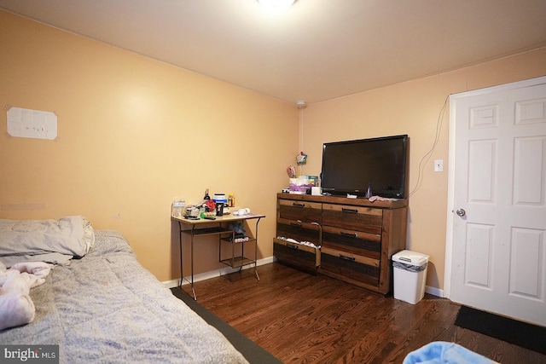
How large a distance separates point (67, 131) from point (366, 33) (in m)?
2.64

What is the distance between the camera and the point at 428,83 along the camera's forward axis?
2.82 meters

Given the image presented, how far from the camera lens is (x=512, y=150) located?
2303 mm

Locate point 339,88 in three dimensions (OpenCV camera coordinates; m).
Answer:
(0.87, -1.22, 3.28)

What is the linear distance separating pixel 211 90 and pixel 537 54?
10.5ft

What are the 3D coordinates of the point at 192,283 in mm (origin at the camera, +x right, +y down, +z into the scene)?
(-854, 1075, 2672)

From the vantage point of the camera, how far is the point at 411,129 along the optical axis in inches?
116

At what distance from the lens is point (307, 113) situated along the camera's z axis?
4043mm

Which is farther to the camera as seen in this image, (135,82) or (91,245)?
(135,82)

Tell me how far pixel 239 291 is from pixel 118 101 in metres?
2.27

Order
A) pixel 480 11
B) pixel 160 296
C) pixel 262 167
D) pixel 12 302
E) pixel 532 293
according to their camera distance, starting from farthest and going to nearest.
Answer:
pixel 262 167
pixel 532 293
pixel 480 11
pixel 160 296
pixel 12 302

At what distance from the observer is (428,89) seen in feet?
9.26

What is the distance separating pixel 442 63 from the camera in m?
2.53

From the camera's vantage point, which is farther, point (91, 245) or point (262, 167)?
point (262, 167)

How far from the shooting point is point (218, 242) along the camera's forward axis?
3168mm

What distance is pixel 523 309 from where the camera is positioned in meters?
2.24

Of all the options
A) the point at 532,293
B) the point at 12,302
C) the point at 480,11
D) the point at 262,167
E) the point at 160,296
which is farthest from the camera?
the point at 262,167

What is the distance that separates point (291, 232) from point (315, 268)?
0.59 metres

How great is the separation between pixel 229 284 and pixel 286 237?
1051 millimetres

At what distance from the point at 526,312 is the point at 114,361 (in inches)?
124

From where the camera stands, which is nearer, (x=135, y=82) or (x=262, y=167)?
(x=135, y=82)

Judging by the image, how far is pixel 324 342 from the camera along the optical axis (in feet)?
6.18

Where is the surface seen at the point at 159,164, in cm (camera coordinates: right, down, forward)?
(-120, -18, 267)
